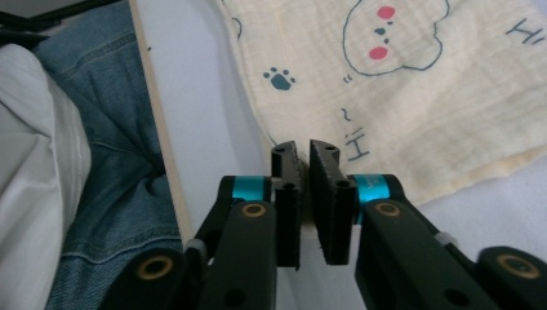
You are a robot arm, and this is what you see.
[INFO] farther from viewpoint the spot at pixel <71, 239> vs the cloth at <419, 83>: The spot at pixel <71, 239>
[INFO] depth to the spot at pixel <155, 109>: 15.5cm
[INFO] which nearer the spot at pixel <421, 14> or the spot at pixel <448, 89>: The spot at pixel <448, 89>
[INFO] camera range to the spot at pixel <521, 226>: 10.5cm
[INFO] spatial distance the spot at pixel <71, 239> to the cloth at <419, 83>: 24.8cm
